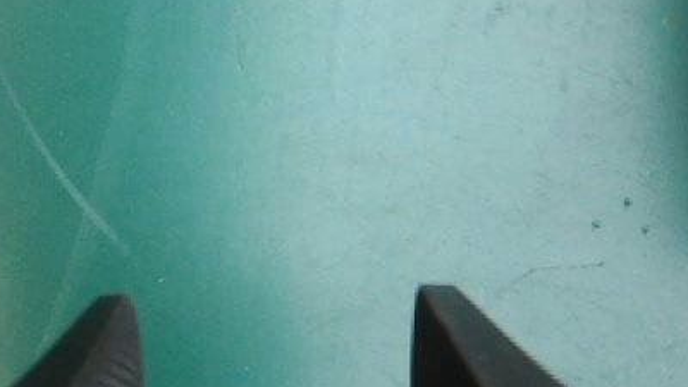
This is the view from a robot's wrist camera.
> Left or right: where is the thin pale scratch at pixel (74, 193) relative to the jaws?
Pretty sure it's left.
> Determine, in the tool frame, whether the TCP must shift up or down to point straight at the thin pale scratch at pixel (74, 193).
Go down.
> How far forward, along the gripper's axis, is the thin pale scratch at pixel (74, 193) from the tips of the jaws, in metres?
0.150 m ahead.
